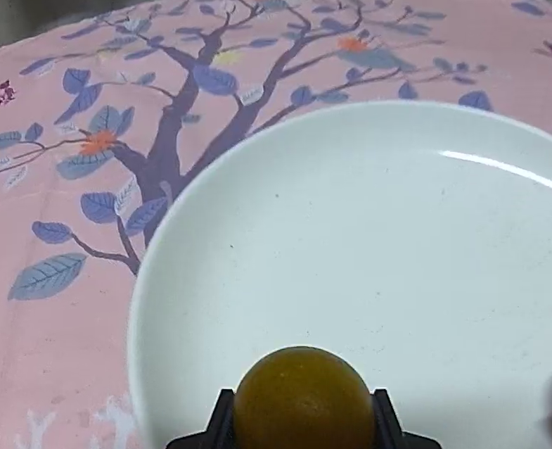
Depth to the greenish orange at 303,425, please. I need it in meters. Leave out the unit. -> 0.090
Depth to the white plate at 449,228, please. I need it in meters. Leave out the unit. -> 0.200
Depth to the point at 82,244, please. I need it in meters. Leave out the unit. -> 0.211
Depth to the point at 229,42, please. I need it in meters. Leave out the unit. -> 0.377
Depth to the point at 460,345, please. I need it in meters. Leave out the unit. -> 0.155
